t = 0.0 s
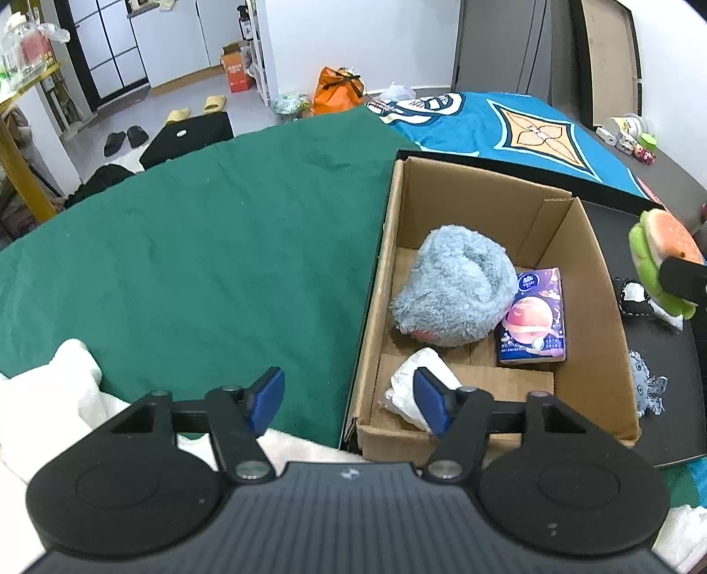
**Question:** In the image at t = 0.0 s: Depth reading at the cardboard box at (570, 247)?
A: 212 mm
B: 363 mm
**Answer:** A: 212 mm

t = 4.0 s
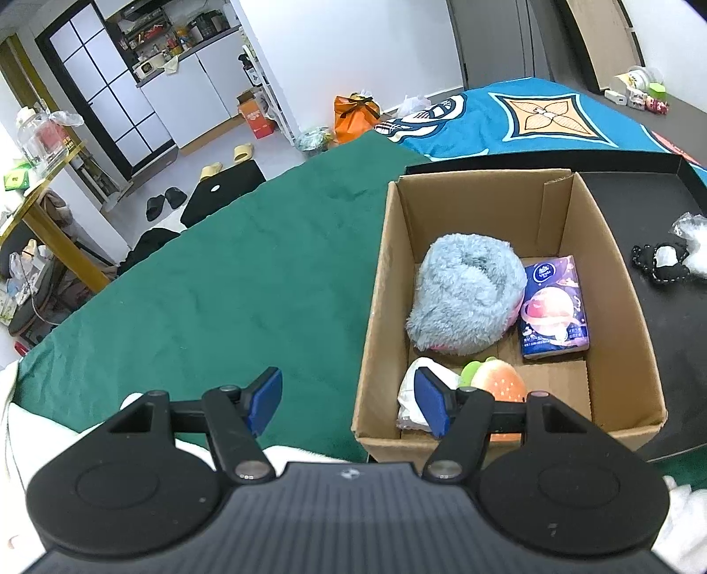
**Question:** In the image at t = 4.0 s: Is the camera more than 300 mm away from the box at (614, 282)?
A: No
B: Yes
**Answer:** A: No

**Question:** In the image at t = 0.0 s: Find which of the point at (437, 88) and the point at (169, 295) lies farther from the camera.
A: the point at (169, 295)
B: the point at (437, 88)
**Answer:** B: the point at (437, 88)

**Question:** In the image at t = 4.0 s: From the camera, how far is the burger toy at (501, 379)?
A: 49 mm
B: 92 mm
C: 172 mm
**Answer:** C: 172 mm

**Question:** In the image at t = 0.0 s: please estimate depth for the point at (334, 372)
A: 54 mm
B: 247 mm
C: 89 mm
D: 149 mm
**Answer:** B: 247 mm

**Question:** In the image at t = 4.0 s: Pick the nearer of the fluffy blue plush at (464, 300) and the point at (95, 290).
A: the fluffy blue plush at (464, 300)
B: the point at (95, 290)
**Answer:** A: the fluffy blue plush at (464, 300)

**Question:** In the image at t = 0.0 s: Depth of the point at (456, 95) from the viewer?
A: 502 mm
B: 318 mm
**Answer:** A: 502 mm

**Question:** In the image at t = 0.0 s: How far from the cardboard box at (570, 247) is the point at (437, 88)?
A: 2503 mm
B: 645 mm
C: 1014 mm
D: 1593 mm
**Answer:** D: 1593 mm

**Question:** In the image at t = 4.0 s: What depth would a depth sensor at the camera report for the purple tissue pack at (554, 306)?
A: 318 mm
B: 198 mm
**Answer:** B: 198 mm

